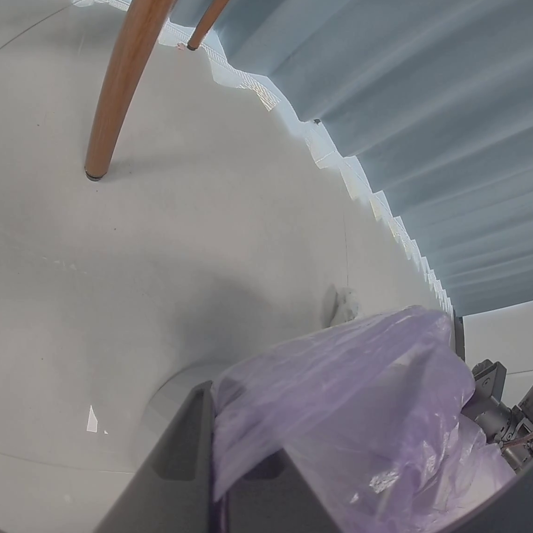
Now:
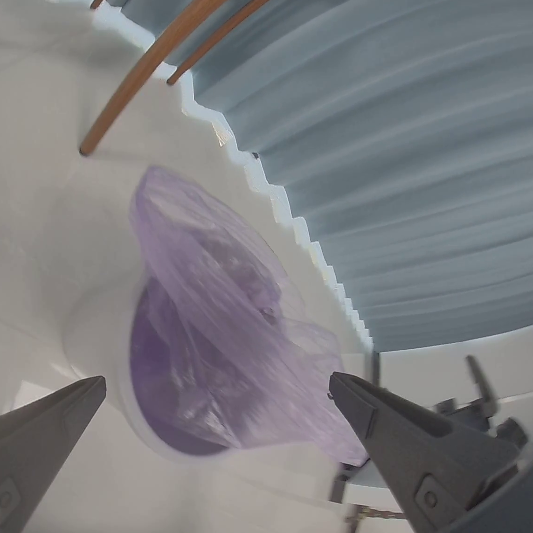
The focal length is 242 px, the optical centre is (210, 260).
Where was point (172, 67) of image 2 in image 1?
[188, 26]
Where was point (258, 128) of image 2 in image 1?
[318, 89]
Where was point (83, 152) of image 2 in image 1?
[92, 175]
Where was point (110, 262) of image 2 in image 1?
[171, 336]
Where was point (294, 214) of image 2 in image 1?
[373, 188]
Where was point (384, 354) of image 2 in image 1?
[465, 318]
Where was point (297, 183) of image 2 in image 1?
[373, 149]
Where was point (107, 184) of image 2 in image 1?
[139, 214]
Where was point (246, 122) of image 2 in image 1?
[301, 82]
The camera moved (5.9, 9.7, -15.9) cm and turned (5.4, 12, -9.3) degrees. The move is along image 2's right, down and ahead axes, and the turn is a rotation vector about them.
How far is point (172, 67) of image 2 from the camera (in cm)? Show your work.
Match in image 1: (188, 26)
Lens distortion: too large to triangulate
Estimated depth: about 59.9 cm
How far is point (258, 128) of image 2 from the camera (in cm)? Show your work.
Match in image 1: (318, 89)
Lens distortion: too large to triangulate
Estimated depth: about 70.8 cm
